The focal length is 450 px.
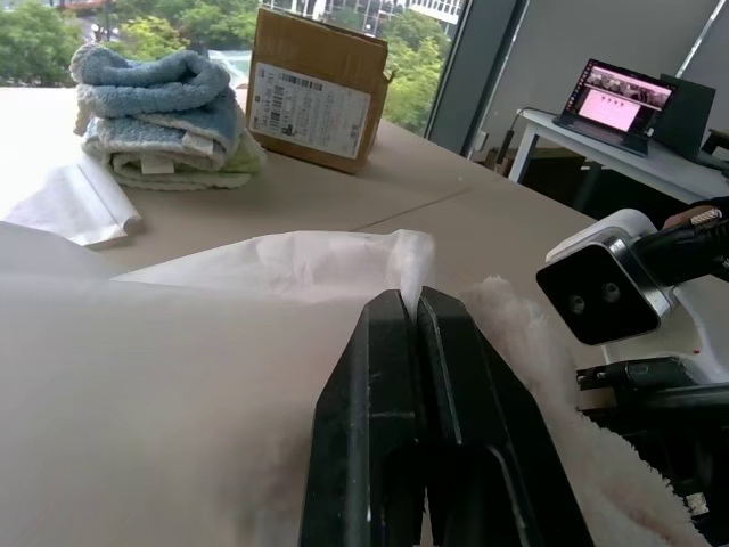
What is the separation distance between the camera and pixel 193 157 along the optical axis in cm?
36.5

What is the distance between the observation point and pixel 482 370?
0.07 meters

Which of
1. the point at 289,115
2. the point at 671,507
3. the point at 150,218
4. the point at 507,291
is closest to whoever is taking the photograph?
the point at 671,507

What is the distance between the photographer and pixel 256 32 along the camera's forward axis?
1.393 ft

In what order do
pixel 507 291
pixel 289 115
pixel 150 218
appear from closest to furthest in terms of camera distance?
pixel 507 291
pixel 150 218
pixel 289 115

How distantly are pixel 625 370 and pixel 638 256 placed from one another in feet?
0.13

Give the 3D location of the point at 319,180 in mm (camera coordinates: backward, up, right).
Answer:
(-468, 94, -52)

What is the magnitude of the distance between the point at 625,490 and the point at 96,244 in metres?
0.30

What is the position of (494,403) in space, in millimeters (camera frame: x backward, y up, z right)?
(-63, -18, 17)

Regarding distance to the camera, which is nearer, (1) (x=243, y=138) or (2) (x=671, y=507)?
(2) (x=671, y=507)

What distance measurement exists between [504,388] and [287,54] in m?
0.44

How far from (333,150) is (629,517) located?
447mm

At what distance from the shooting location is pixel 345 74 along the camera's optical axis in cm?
44.0

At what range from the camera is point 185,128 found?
1.169 ft

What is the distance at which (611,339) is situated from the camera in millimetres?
163

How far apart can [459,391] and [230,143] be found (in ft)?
1.19

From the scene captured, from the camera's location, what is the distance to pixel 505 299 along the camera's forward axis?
0.366ft

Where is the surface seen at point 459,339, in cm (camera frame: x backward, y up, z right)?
(-7.2, -1.1, 1.4)

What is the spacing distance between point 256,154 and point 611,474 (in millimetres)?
396

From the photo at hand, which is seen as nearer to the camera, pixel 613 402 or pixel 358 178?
pixel 613 402

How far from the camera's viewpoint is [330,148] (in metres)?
0.48

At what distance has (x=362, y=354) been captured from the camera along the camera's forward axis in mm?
71
